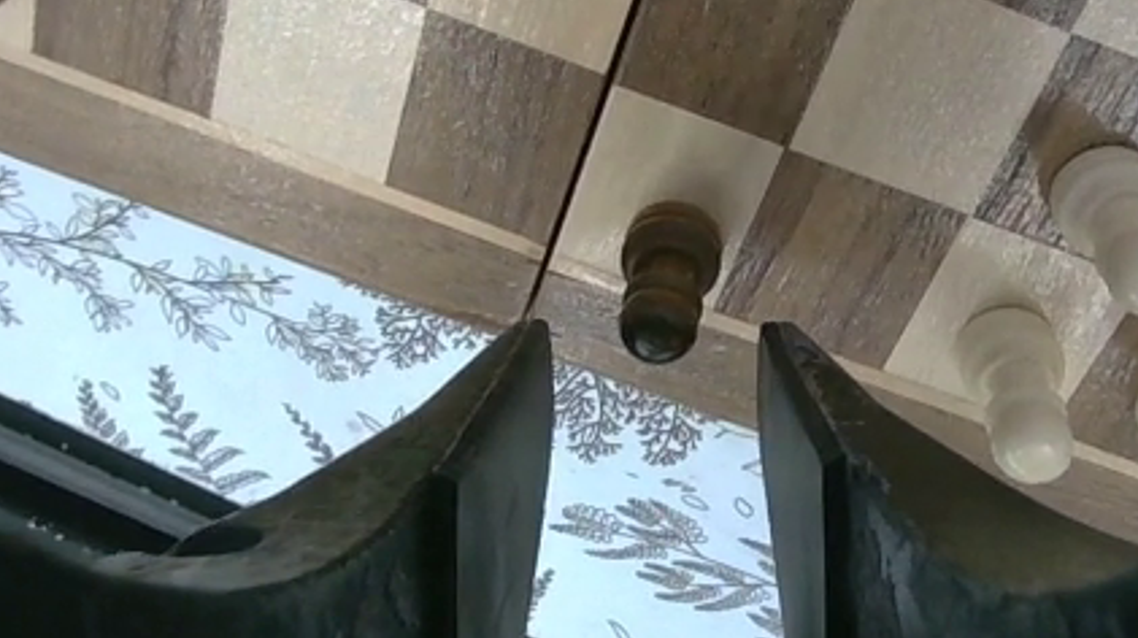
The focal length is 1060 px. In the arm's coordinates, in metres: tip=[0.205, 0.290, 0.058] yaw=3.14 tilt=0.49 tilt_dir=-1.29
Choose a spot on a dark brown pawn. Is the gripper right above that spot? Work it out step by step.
Dark brown pawn: at (677, 239)
Where the gripper would land: (647, 354)
Gap right in the image ≈ 0.002 m
Gap up in the image ≈ 0.011 m
Image right, in the arm's axes = (cos(yaw), sin(yaw)) = (cos(3.14), sin(3.14)) = (-1.000, 0.002)
Image up, in the arm's axes = (-sin(yaw), cos(yaw)) = (-0.002, -1.000)
Move = gap right × image right + gap up × image up = 0.002 × (-1.000, 0.002) + 0.011 × (-0.002, -1.000) = (-0.002, -0.011) m
New position = tip + move = (0.205, 0.290) + (-0.002, -0.011) = (0.203, 0.279) m
Length of the move = √((-0.002)² + (-0.011)²) = 0.011 m
Lined up (within 0.02 m)? 0.011 < 0.02, so yes
